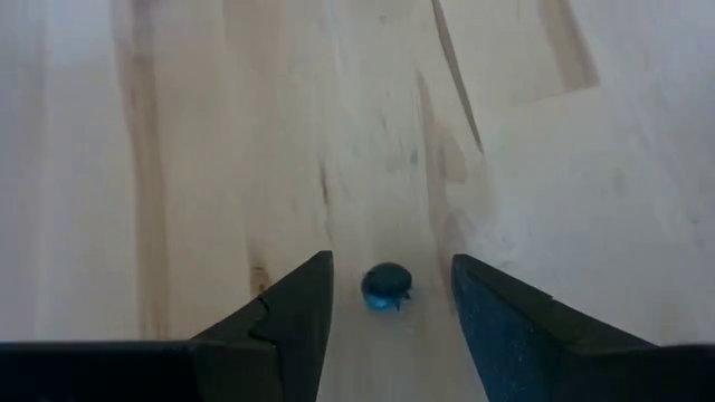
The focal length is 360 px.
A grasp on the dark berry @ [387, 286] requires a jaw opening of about 15 millimeters.
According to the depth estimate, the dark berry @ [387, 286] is 110 millimeters from the camera.
